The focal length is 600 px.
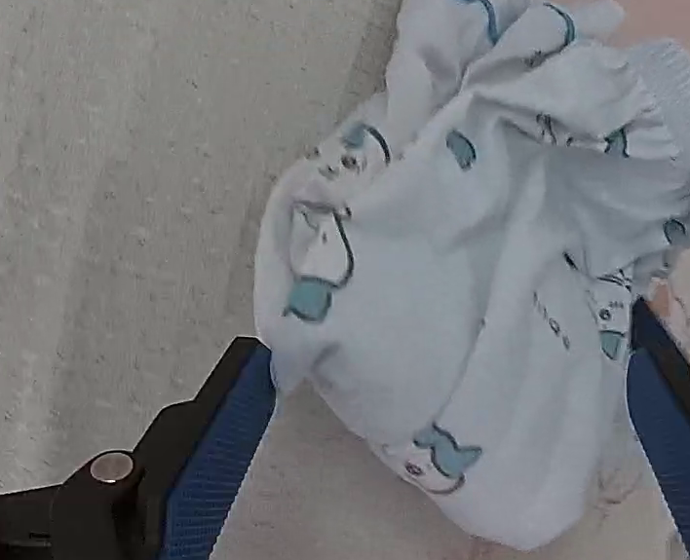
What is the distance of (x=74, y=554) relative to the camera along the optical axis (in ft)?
0.223

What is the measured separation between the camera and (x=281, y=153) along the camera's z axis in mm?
186

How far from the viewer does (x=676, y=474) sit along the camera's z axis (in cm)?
8.5

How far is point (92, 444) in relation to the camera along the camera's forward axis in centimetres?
15.7

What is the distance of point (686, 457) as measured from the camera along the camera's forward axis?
0.082m

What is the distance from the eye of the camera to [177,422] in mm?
99

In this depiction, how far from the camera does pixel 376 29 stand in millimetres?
204
